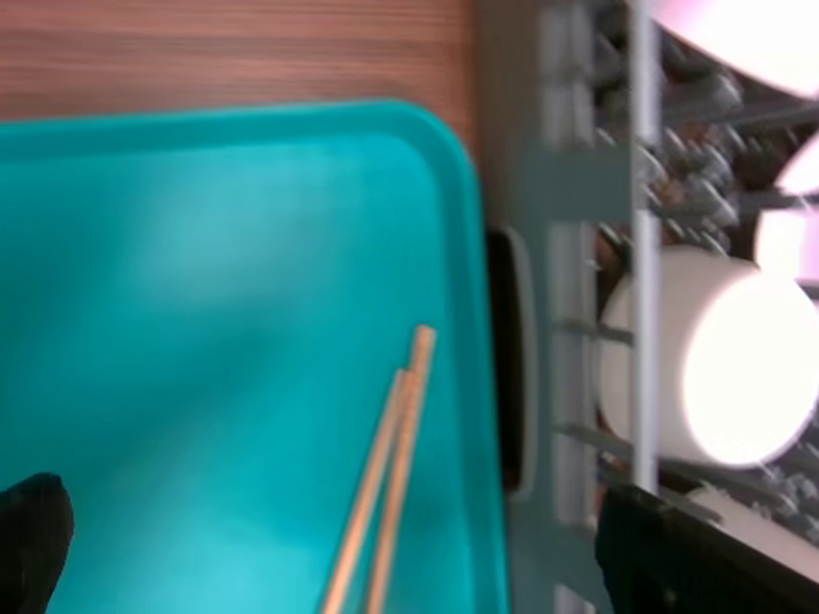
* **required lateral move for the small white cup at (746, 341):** right
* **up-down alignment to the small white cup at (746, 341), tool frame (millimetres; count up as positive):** -56
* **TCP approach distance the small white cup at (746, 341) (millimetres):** 155
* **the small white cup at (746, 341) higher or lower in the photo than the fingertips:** higher
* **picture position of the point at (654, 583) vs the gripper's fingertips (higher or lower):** lower
